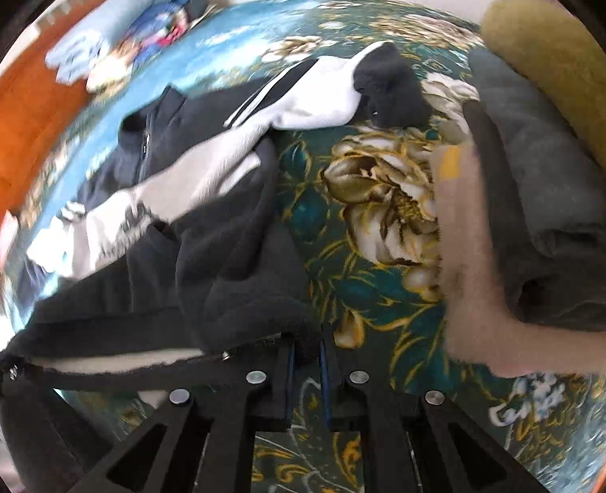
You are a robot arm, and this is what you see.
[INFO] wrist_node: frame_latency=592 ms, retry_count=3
Distance, the floral bedspread at (370, 239) to the surface at (393, 156)? 10.6 cm
Determine whether the floral bedspread at (370, 239) is positioned farther from the camera than the surface at (447, 207). True or false? true
How far are the surface at (161, 422) and the surface at (112, 231) from each other? 32.5 cm
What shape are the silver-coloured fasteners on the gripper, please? They are round.
For this image, determine the depth of the surface at (450, 230). 15.5 cm
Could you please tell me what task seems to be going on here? Folding or sorting laundry
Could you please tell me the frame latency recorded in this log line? 592 ms
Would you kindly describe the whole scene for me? A black gripper reaches over a surface covered in dark green and blue fabric with large cream flowers. A black, white and grey garment with a zip lies spread out on the left, and folded dark grey, beige and olive fabrics sit on the right. More fabric, in light blue and mixed colours, is piled at the top left beside an orange-brown surface.
